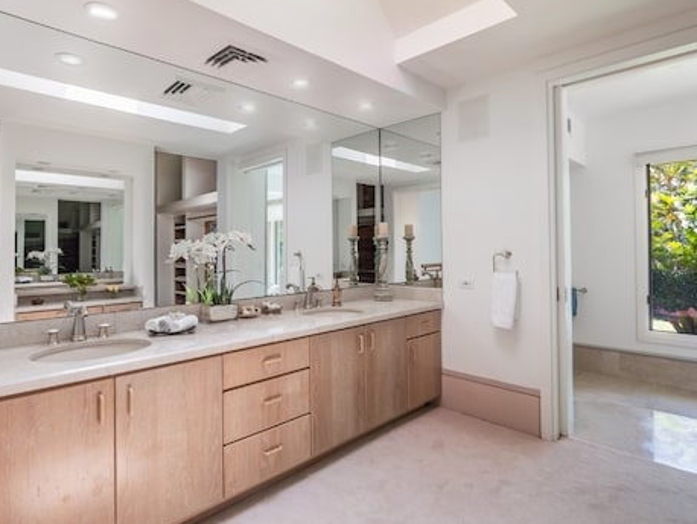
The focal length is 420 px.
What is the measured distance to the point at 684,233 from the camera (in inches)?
169

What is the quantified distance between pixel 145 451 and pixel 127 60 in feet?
6.12

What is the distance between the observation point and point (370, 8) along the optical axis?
8.36 feet

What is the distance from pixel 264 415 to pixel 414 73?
2.43 m

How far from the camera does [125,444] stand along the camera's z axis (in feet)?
5.06

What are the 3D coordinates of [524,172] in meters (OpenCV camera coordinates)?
(1.17, -0.61, 3.01)

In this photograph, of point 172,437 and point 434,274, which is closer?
point 172,437

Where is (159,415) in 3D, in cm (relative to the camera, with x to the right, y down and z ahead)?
(-77, 62, 164)

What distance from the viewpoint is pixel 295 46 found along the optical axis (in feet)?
6.93

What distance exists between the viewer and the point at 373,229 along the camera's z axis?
3.75 metres

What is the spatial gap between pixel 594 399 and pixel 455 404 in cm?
128

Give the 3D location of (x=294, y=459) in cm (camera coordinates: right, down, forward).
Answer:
(-30, 104, 225)

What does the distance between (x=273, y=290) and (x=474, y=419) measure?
5.72 feet

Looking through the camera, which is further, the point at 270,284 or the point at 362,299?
the point at 362,299

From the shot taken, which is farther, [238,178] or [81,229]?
[238,178]

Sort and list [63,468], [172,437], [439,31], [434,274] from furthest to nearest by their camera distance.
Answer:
[434,274] → [439,31] → [172,437] → [63,468]

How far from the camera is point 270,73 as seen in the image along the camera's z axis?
7.83ft

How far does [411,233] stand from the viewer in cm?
372

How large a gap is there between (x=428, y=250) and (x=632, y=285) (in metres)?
2.26

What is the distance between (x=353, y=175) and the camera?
366cm

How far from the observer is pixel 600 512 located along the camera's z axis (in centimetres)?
219

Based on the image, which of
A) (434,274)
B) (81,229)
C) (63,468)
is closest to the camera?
(63,468)

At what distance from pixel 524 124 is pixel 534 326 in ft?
4.48
